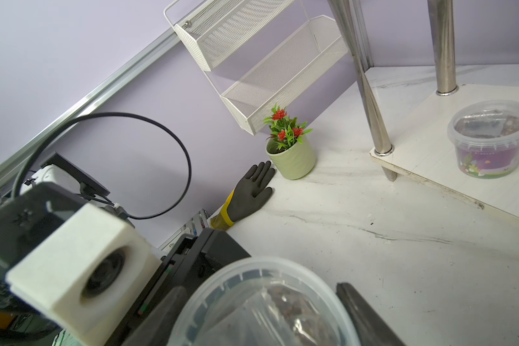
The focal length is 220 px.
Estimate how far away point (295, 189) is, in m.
0.532
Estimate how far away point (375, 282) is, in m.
0.315
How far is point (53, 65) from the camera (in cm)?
45.4
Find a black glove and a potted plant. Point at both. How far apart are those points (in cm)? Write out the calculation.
Black glove: at (251, 193), depth ~ 57.4 cm
Potted plant: at (290, 151), depth ~ 48.6 cm
Offset in the image plane ~ 13.2 cm
Depth offset = 57.4 - 48.6 = 8.8 cm
Total distance = sqrt(offset in the image plane**2 + depth offset**2) = sqrt(13.2**2 + 8.8**2) = 15.9 cm
